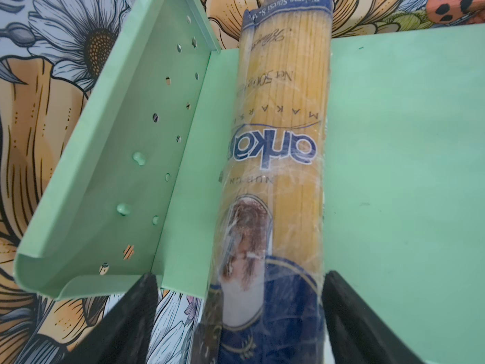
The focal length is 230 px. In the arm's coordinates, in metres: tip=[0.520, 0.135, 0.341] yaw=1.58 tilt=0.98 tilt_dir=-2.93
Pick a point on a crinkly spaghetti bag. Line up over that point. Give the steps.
Crinkly spaghetti bag: at (261, 327)
Where the gripper would land: (248, 288)
Error right in the picture: about 0.006 m
Error up in the picture: about -0.013 m
Picture right, in the arm's axes = (cos(yaw), sin(yaw)) = (cos(1.58), sin(1.58)) = (-0.009, 1.000)
Picture up, in the arm's axes = (-sin(yaw), cos(yaw)) = (-1.000, -0.009)
Move = error right * picture right + error up * picture up = 0.006 * (-0.009, 1.000) + (-0.013) * (-1.000, -0.009) = (0.013, 0.006) m
New position = tip + move = (0.520, 0.135) + (0.013, 0.006) = (0.533, 0.141) m
Length of the move = sqrt(0.013^2 + 0.006^2) = 0.014 m
Lined up already (within 0.02 m)? 0.014 < 0.02, so yes
